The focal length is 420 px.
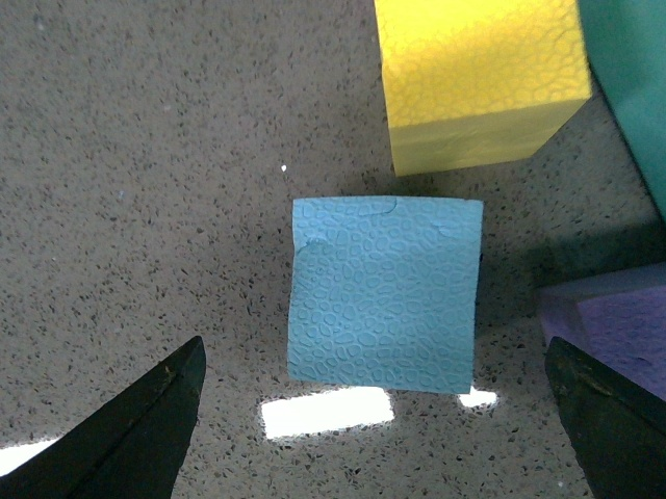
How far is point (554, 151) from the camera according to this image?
170mm

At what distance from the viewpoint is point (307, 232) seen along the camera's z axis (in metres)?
0.126

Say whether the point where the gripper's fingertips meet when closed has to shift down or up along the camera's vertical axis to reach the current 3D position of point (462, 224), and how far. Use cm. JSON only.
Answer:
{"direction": "up", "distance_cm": 3.1}

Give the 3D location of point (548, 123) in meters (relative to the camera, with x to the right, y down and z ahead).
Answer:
(0.068, -0.042, 0.130)

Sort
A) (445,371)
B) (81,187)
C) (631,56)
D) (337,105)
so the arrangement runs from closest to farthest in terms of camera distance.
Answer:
(445,371)
(631,56)
(337,105)
(81,187)

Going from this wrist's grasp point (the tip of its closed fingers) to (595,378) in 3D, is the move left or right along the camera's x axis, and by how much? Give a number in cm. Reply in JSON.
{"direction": "right", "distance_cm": 4.5}

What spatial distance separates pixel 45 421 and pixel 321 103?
20.6 cm

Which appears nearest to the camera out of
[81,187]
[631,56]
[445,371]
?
[445,371]

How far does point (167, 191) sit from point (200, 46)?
0.073 m

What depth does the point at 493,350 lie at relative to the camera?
6.69 inches

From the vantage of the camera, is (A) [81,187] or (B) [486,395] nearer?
(B) [486,395]

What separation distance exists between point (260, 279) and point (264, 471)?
0.087 metres

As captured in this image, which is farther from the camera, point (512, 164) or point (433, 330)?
point (512, 164)

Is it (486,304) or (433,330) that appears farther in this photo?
(486,304)

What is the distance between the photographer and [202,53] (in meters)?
0.201

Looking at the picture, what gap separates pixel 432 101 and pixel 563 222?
0.088 meters

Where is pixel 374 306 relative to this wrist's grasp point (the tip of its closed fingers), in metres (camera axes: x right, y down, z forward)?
(0.004, -0.007, 0.021)

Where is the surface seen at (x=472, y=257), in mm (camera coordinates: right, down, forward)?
(40, 1, 118)

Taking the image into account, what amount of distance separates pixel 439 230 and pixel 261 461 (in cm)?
13.6

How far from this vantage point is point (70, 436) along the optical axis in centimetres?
6.7

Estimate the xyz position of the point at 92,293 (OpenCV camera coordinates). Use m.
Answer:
(-0.119, 0.019, 0.203)

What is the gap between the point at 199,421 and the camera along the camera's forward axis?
191 millimetres

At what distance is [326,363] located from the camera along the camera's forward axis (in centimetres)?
12.4

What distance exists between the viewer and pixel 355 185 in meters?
0.184

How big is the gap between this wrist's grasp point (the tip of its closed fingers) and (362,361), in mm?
24

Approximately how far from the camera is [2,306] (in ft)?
0.693

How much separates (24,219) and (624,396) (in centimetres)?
25.8
